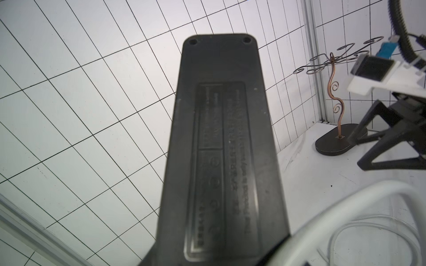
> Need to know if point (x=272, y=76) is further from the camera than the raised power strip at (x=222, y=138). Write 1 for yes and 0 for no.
1
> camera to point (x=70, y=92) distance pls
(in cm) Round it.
Point (x=70, y=92) lies at roughly 40 centimetres from the camera.
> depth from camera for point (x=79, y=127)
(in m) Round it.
The distance from the camera to point (x=79, y=127) is 0.42 metres.
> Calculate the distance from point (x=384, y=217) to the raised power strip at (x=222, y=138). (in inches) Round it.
The straight-line distance between point (x=384, y=217) and the raised power strip at (x=222, y=138) is 21 inches.
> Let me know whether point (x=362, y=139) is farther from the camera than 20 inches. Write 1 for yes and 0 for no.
0
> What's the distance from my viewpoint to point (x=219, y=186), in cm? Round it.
The z-distance from the camera to point (x=219, y=186) is 6 centimetres.
